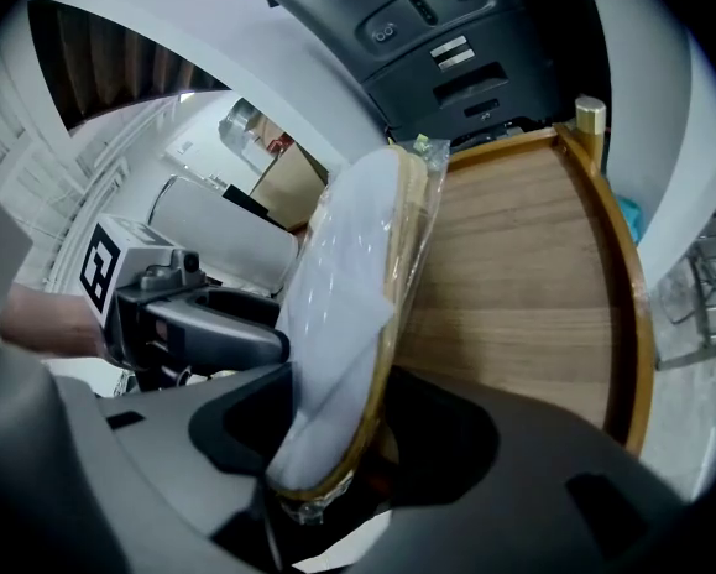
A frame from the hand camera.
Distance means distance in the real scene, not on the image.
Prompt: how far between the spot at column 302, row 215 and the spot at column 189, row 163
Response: 307.4 cm

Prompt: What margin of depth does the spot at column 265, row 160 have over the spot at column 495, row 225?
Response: 90.3 cm

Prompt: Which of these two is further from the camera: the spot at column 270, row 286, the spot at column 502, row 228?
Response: the spot at column 270, row 286

